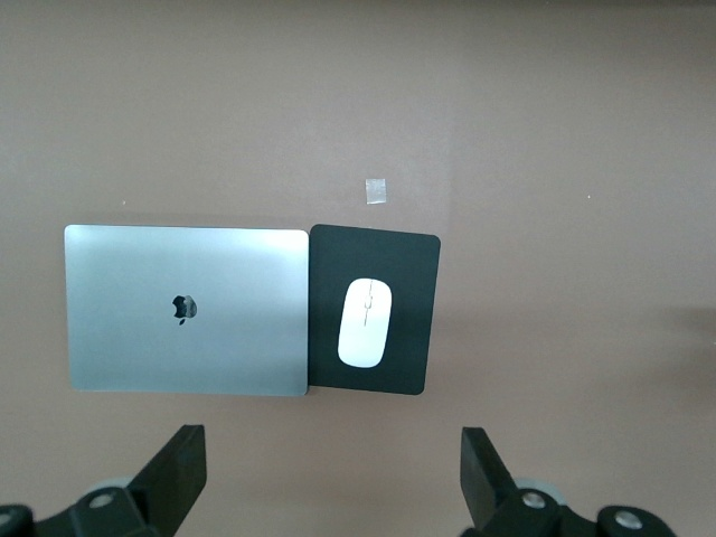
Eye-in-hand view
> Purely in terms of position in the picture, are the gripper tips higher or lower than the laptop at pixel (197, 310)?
lower
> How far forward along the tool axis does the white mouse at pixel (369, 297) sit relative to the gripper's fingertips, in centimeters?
roughly 37.0 centimeters
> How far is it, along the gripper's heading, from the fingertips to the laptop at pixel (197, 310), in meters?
roughly 0.369 meters
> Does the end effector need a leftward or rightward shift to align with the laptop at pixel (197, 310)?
left
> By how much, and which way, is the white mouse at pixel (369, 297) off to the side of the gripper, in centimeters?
right: 2.0 centimeters
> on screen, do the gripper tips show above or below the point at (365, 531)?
above
